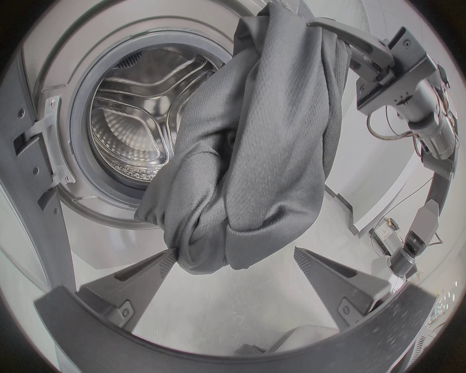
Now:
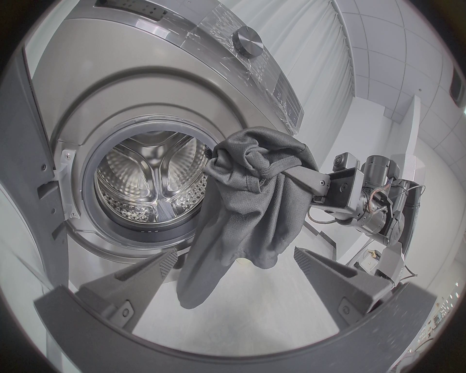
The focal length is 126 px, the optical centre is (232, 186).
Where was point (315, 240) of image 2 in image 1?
[332, 202]
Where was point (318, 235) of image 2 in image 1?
[335, 197]
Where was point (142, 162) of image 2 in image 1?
[147, 119]
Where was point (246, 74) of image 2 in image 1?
out of view
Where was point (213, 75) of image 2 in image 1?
out of view
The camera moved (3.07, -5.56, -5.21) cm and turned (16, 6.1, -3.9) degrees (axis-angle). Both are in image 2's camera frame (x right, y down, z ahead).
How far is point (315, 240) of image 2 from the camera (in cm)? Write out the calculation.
In image 1: (332, 202)
Lens distortion: too large to triangulate
Estimated depth: about 181.9 cm
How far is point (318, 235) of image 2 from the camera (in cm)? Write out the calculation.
In image 1: (335, 197)
Lens distortion: too large to triangulate
Estimated depth: about 210.2 cm
